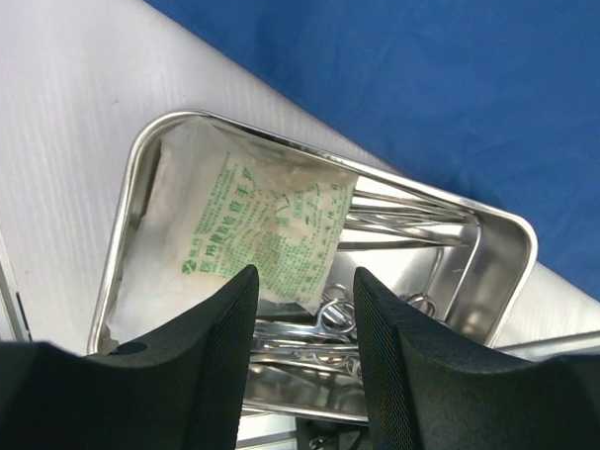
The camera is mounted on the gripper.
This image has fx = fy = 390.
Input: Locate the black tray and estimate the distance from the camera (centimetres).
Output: black tray not found
Input: Is point (x=199, y=313) at a shallower depth than point (x=439, y=372)? Write 1 for yes and 0 for no.
Output: 0
Input: Point to a steel tray.
Output: (x=519, y=241)
